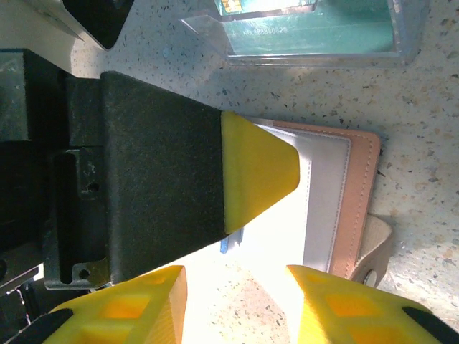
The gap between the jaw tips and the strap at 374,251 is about 5.8 centimeters.
